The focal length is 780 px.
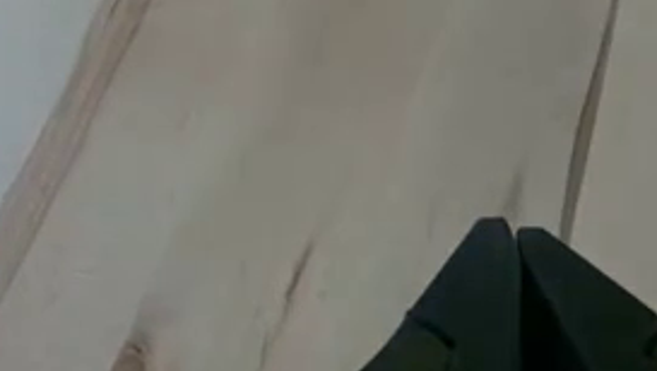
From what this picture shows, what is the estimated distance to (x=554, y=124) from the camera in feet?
0.584

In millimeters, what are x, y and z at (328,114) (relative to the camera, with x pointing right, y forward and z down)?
(1, 191, -17)

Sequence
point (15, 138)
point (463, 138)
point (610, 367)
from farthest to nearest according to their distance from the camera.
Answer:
point (15, 138) → point (463, 138) → point (610, 367)

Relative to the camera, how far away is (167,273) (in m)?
0.183

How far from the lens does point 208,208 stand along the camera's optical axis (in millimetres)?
187

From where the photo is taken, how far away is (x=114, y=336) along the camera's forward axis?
0.179 meters

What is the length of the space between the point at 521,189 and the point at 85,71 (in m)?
0.116

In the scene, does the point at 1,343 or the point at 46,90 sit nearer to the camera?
the point at 1,343

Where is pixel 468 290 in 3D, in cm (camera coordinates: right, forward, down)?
(1.5, 8.4, 1.1)

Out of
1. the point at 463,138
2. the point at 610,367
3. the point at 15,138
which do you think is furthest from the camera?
the point at 15,138

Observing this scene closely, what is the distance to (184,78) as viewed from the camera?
0.667ft

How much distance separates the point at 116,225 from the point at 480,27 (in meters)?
0.099

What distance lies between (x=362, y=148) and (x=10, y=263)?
0.274ft

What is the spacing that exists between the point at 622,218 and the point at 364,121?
0.211 feet

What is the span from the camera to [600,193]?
0.169 m

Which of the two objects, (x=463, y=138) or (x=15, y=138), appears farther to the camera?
(x=15, y=138)

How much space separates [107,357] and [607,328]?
129mm

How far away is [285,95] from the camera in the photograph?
0.642 ft

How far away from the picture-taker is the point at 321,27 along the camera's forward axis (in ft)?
0.663

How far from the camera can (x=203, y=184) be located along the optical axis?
0.190 metres

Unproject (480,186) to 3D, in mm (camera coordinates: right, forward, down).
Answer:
(35, 176, 0)

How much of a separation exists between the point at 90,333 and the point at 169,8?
8.6 cm
